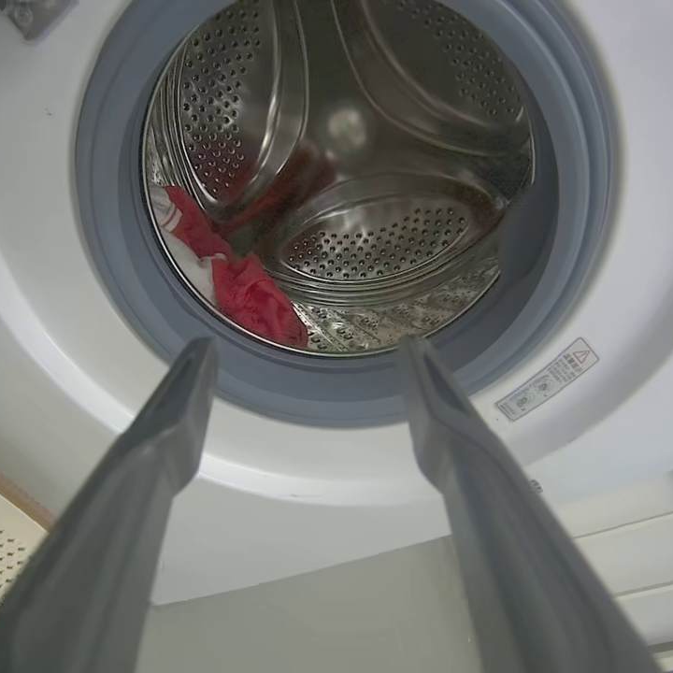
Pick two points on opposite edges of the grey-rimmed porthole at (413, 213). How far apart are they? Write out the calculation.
Actual size ≈ 34.1 cm
Edges: (79, 213), (606, 213)
Apparent size = 606 − 79 = 527 px
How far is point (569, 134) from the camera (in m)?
0.258
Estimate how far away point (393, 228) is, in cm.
71.6
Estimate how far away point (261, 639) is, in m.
0.733
